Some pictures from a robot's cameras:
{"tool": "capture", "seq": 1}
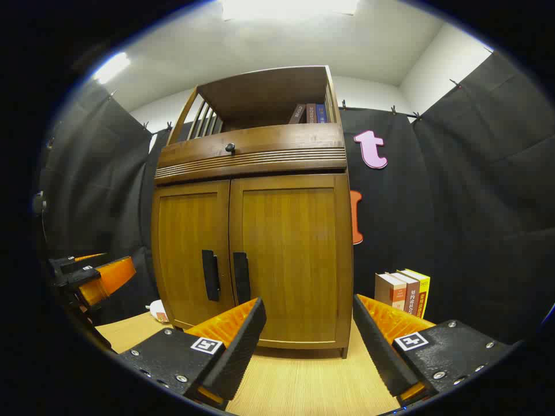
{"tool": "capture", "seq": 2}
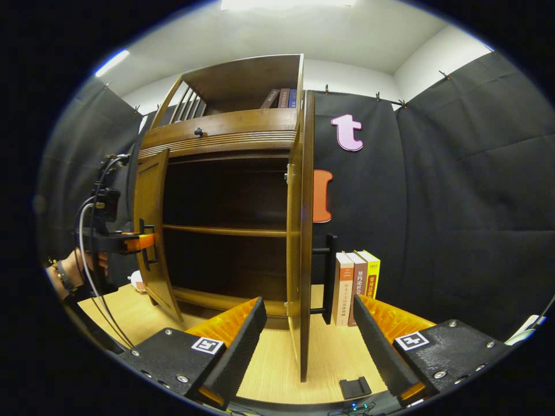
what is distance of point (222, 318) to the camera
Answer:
About 10.6 centimetres
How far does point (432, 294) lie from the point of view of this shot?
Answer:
About 64.2 centimetres
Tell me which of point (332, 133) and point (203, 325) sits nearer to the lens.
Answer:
Point (203, 325)
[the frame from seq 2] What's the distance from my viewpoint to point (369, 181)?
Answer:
About 97.1 centimetres
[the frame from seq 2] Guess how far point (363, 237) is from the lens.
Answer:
About 95.9 centimetres
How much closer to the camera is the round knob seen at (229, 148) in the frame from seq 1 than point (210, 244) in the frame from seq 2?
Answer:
42.3 centimetres
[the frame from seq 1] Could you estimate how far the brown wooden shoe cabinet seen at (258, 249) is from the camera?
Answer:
About 43.1 centimetres
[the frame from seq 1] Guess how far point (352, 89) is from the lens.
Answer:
About 147.2 centimetres
